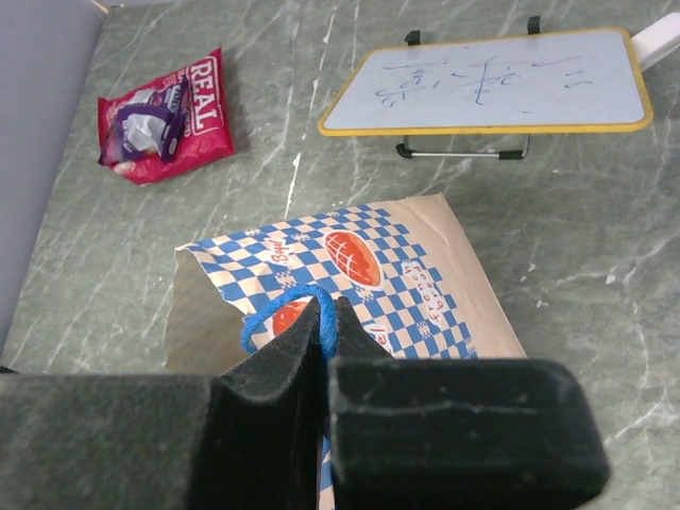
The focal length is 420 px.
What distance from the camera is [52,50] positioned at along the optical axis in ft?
2.511

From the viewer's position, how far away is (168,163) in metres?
0.627

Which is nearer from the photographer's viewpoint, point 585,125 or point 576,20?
point 585,125

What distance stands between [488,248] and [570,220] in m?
0.092

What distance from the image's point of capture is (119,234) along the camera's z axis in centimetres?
68.7

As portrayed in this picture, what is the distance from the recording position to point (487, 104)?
15.52 inches

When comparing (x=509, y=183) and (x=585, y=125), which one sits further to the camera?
(x=509, y=183)

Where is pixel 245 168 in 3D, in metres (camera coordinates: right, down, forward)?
(-0.152, -0.125, 0.624)

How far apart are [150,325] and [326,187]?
0.342 metres

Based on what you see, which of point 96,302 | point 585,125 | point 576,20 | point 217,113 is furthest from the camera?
point 96,302

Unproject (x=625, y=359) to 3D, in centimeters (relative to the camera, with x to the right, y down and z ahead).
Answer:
(28.1, 10.9, 41.9)

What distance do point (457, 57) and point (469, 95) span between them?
0.096m

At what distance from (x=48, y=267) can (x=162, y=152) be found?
0.333 meters

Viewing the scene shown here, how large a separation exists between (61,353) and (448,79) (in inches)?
28.43

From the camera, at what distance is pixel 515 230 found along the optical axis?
47.7 centimetres

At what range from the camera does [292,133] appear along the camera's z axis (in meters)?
0.607

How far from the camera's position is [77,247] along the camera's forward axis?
2.349ft

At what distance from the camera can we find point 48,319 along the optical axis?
708mm

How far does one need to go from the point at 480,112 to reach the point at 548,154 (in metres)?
0.146

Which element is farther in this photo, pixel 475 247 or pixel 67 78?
pixel 67 78

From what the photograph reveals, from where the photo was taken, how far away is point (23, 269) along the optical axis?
76.8 centimetres

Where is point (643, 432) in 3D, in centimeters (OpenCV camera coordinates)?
(28.8, 17.6, 40.3)

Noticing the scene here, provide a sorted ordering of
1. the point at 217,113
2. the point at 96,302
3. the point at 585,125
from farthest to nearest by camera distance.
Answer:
the point at 96,302, the point at 217,113, the point at 585,125
